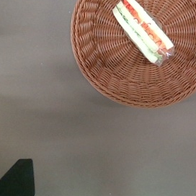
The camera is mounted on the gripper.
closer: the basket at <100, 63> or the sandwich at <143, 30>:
sandwich
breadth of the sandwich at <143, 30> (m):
0.051
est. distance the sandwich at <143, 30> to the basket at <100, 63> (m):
0.140
